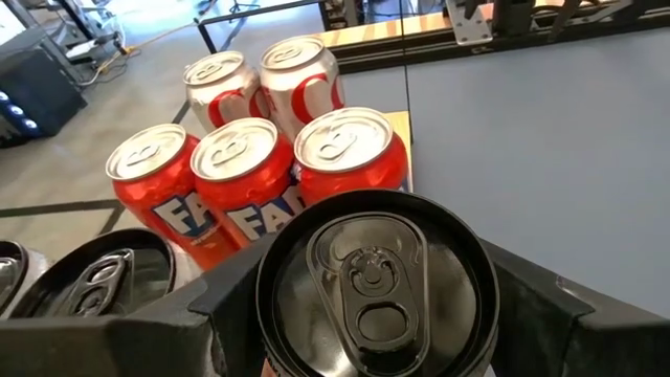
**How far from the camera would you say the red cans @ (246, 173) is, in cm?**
18.5 cm

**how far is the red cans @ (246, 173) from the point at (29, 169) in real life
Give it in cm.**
289.2 cm

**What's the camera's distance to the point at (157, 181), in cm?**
20.7 cm

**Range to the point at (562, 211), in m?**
0.327 m

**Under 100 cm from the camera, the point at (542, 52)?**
Yes

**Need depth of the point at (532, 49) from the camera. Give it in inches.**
21.4 in

